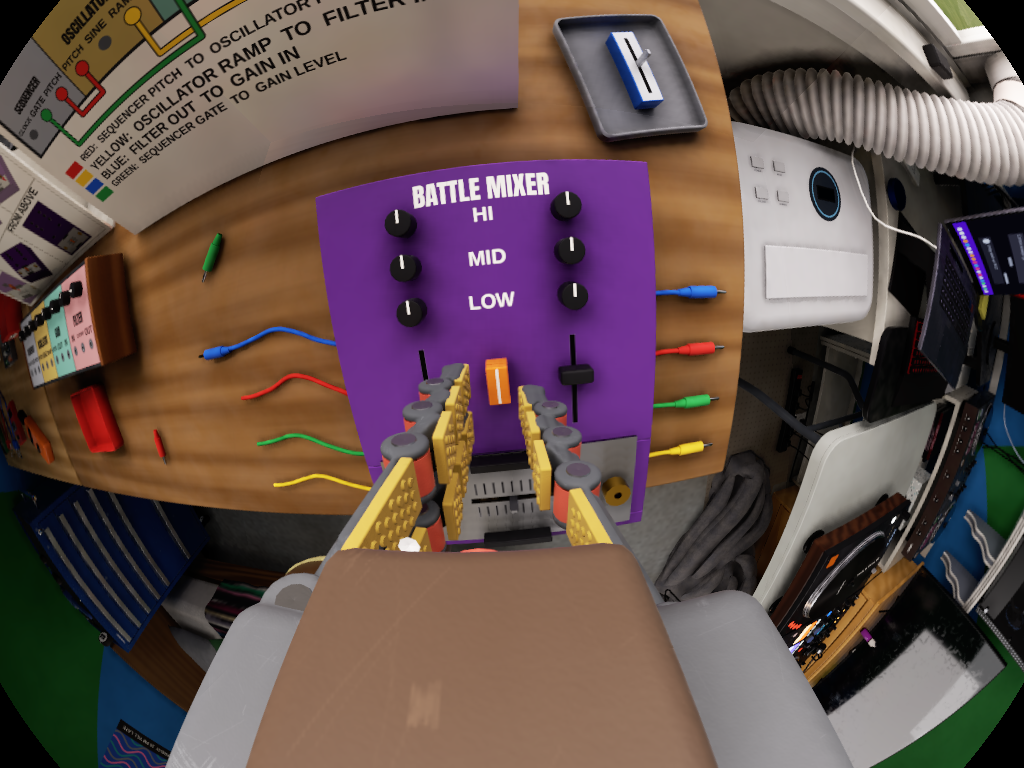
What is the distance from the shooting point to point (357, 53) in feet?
0.464

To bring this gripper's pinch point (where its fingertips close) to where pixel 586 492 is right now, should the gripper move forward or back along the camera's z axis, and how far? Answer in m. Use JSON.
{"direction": "back", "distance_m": 0.070}

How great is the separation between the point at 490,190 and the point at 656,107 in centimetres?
17.8

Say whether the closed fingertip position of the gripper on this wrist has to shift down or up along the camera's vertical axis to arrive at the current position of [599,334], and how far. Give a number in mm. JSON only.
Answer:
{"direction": "up", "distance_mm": 46}

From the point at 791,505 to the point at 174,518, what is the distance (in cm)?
308.6

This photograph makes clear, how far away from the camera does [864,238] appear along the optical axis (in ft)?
1.358

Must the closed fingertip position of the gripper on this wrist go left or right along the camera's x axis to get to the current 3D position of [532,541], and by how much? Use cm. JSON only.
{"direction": "right", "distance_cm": 2.3}

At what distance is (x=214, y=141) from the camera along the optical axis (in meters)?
0.163

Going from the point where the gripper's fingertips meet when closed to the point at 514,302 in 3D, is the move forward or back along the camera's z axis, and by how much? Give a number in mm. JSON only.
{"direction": "forward", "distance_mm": 33}

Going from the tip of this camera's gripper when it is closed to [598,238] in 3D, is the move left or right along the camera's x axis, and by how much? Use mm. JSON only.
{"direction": "right", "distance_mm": 58}

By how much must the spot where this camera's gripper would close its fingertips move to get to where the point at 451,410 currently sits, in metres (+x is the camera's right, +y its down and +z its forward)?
(-0.014, -0.007, -0.037)

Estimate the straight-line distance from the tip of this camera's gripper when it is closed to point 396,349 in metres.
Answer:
0.081

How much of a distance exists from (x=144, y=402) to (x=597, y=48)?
0.613m

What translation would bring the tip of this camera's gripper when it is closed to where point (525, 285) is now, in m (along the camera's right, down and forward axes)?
(0.016, -0.072, 0.030)

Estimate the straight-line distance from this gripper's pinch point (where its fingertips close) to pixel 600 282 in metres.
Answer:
0.101

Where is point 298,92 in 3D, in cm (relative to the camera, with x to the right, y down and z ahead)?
(-14.7, -20.1, 15.6)

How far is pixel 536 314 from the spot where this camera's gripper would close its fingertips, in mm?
70

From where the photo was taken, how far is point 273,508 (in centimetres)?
32.9

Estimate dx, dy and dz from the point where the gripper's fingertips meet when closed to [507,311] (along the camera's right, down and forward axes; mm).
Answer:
(5, -58, 34)

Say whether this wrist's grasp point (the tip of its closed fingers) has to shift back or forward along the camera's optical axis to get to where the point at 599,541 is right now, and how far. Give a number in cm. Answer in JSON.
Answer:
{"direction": "back", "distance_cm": 8.9}
